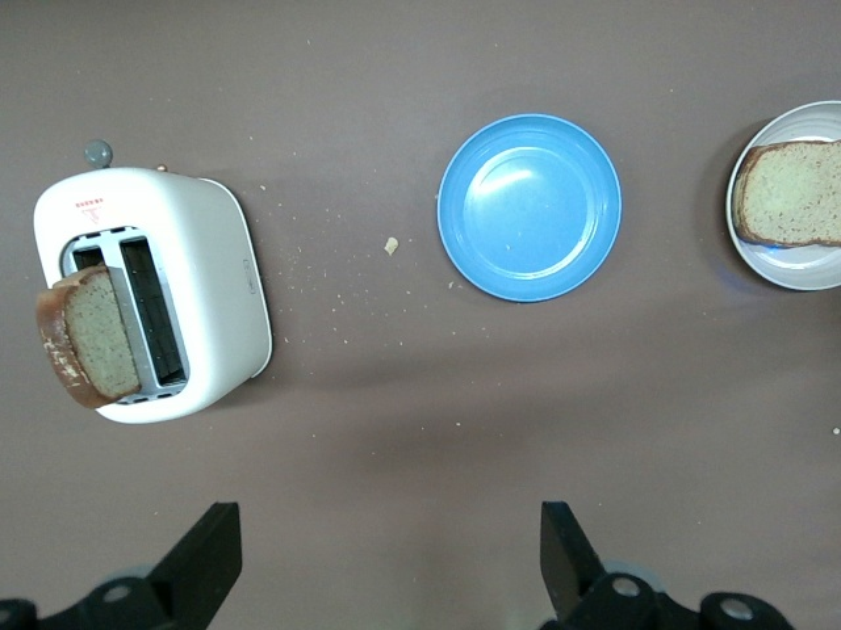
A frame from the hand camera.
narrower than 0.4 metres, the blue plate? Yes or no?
Yes.
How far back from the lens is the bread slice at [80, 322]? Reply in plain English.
That's 0.383 metres.
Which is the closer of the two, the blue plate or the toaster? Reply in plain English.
It's the toaster.
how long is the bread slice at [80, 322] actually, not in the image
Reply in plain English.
That's around 0.103 metres.
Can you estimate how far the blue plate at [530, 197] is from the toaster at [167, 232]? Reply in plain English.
That's roughly 0.365 metres.
